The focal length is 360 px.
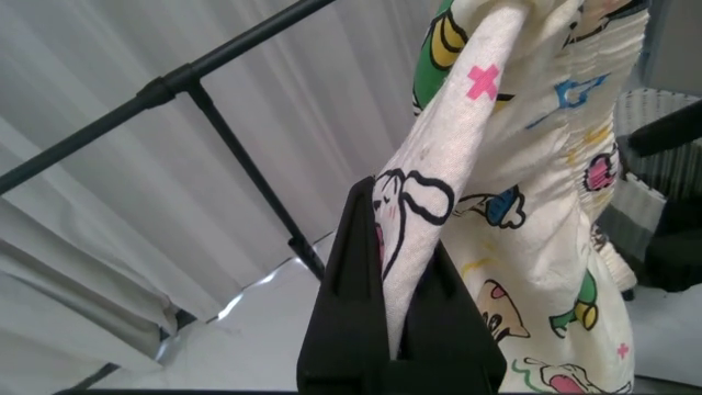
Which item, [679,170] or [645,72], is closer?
[679,170]

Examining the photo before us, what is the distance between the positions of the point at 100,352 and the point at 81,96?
107.2 cm

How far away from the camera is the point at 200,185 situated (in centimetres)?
139.6

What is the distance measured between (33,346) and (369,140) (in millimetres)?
1652

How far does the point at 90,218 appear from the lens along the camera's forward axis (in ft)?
4.07

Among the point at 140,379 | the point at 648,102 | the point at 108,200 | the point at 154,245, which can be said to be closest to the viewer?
the point at 648,102

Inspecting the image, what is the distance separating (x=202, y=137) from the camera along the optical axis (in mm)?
1298

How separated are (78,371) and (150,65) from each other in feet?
4.76

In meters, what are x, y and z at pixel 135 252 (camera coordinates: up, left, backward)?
(-0.210, 0.830, -1.385)

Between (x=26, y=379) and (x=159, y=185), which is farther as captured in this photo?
(x=26, y=379)

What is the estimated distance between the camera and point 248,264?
1.70 meters

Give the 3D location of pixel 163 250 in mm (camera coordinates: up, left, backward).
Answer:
(-211, 755, -1458)

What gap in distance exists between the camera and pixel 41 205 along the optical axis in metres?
1.17

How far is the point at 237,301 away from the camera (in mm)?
1746

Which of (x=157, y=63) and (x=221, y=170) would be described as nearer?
(x=157, y=63)

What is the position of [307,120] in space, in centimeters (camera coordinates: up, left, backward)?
(31.6, 16.4, -143.5)

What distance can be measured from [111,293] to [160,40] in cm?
102.4

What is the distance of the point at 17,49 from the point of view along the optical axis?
980mm

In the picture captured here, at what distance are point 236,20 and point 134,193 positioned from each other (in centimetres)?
71.8

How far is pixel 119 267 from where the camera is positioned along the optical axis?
141.3 centimetres

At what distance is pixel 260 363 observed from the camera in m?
1.46

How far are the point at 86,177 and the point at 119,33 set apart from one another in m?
0.48

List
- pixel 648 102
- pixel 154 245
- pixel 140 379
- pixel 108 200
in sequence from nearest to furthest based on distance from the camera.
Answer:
1. pixel 648 102
2. pixel 108 200
3. pixel 154 245
4. pixel 140 379
